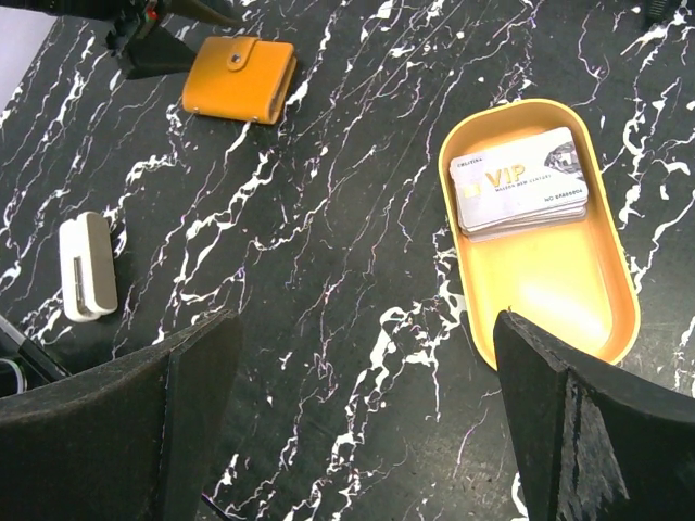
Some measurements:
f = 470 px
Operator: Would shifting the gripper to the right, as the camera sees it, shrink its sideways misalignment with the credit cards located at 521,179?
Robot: yes
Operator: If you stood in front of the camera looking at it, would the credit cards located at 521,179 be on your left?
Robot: yes
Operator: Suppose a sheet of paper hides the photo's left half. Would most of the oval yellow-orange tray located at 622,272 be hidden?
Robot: no
